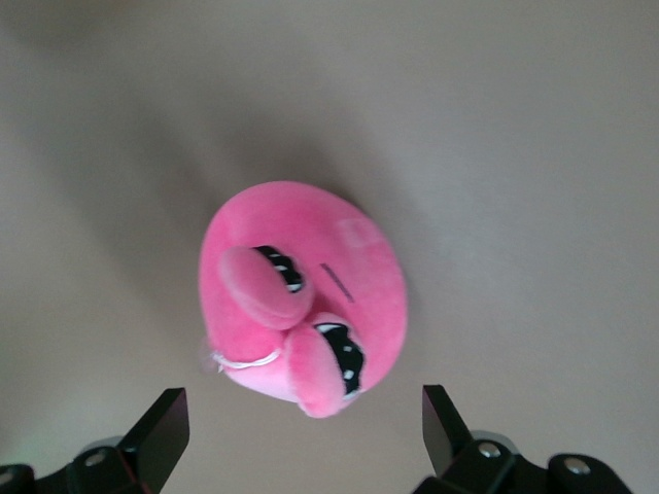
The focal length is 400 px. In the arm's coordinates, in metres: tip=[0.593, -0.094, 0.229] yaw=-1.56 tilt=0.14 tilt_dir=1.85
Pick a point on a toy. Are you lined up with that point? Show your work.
Toy: pixel (303, 285)
Where the gripper would land: (328, 332)
Offset right in the picture ≈ -0.016 m
Offset up in the picture ≈ 0.026 m
Picture right, in the arm's axes = (cos(yaw), sin(yaw)) = (cos(-1.56), sin(-1.56)) = (0.011, -1.000)
Picture up, in the arm's axes = (-sin(yaw), cos(yaw)) = (1.000, 0.011)
Move = offset right · picture right + offset up · picture up = -0.016 · (0.011, -1.000) + 0.026 · (1.000, 0.011) = (0.026, 0.016) m
New position = tip + move = (0.593, -0.094) + (0.026, 0.016) = (0.619, -0.078) m
Distance to move = √(0.026² + 0.016²) = 0.031 m
Lined up (within 0.02 m)? 0.031 ≥ 0.02, so no
